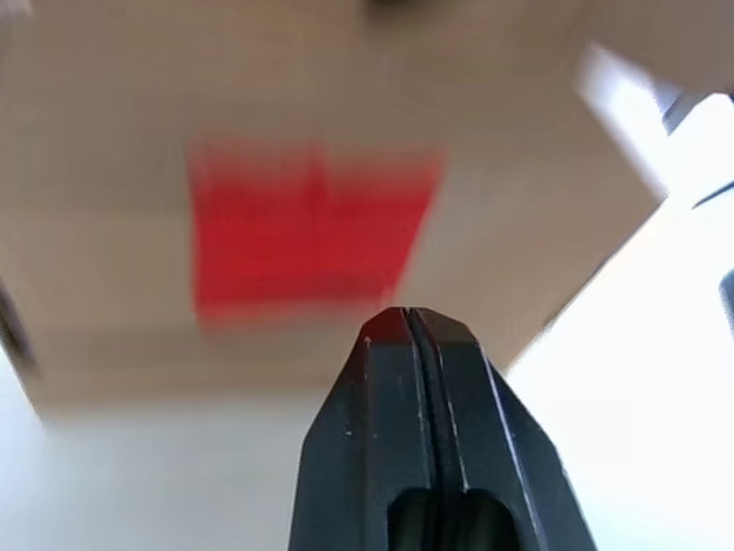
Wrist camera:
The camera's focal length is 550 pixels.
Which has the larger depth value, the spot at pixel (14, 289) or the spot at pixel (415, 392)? The spot at pixel (14, 289).
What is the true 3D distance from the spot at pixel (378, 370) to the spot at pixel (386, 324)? ~1.2 centimeters.
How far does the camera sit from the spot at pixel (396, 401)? ~6.4 centimeters.
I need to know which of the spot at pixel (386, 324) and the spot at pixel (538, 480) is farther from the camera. The spot at pixel (386, 324).
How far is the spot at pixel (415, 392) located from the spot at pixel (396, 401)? ~0.3 centimeters.
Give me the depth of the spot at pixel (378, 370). ~6.8 centimeters.
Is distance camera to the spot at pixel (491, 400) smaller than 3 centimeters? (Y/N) N.
